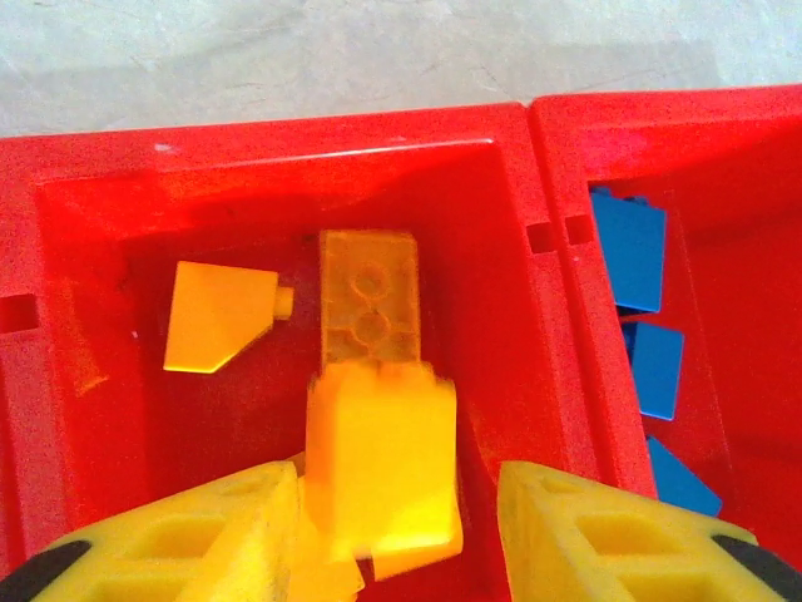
Say how the jaws should travel, in their own frame, to arrive at the stray blue lego at 681,488. (in cm) Return JSON. Positive means left and down and forward. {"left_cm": -9.9, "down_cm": 6.0, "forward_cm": 5.6}
Say how the jaws should travel, in their own frame, to arrive at the blue brick at 630,226. (in cm) Return JSON. Use signs: + is left and down and forward. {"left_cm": -8.4, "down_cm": -2.0, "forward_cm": 10.1}
